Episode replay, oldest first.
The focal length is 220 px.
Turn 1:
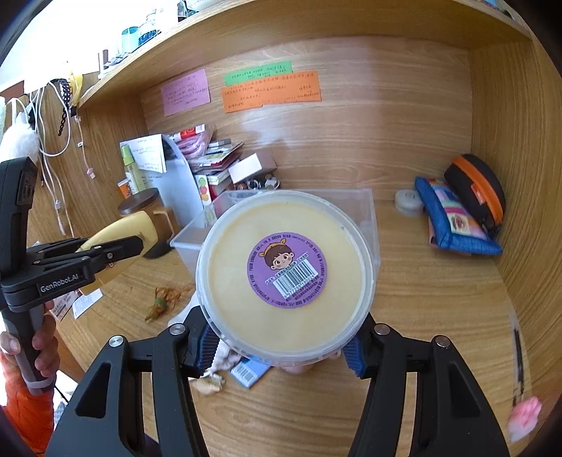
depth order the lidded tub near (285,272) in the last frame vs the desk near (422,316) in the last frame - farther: desk
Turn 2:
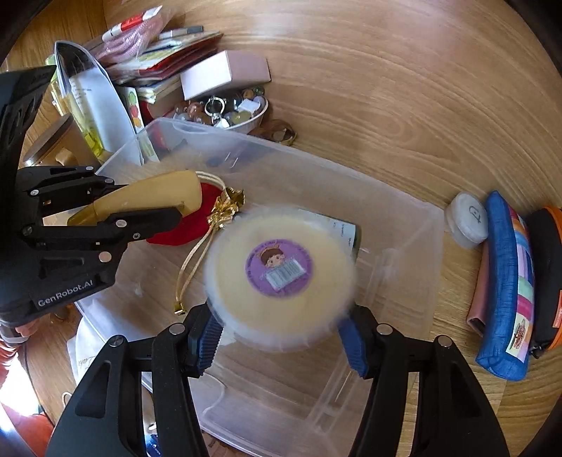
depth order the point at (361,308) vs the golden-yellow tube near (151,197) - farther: golden-yellow tube near (151,197)
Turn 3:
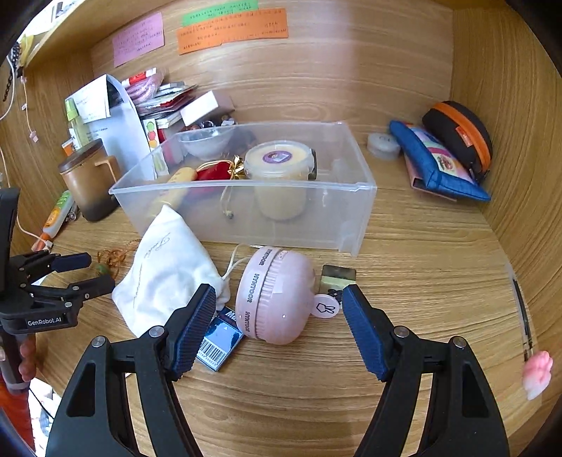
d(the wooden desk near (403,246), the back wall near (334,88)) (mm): 302
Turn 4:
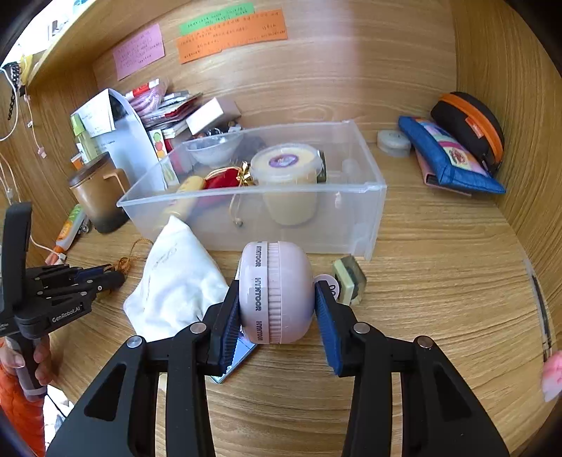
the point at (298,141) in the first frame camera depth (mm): 419
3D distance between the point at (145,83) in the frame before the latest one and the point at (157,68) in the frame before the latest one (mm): 59
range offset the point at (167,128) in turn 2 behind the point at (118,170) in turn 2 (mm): 28
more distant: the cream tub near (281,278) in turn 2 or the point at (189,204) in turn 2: point at (189,204) in turn 2
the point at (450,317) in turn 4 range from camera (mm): 125
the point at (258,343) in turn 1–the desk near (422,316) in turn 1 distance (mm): 228
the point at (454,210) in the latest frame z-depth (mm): 210
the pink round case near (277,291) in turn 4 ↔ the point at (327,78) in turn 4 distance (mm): 371
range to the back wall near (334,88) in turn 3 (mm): 319
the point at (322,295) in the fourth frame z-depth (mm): 104
